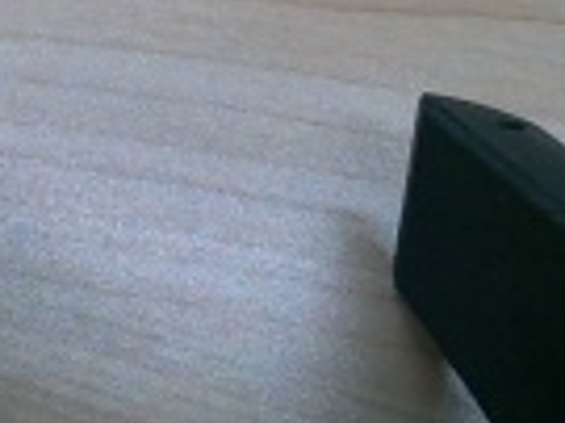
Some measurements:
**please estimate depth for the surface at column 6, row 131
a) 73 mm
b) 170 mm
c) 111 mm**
c

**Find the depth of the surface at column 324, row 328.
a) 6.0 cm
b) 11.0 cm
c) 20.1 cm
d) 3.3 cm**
b

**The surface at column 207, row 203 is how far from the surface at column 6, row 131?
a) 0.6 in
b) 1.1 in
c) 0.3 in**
b

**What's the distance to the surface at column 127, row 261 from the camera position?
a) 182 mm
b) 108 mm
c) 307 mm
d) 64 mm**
b

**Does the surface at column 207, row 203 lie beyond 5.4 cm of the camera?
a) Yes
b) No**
a

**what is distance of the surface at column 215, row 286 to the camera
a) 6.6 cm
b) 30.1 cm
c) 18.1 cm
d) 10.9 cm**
d

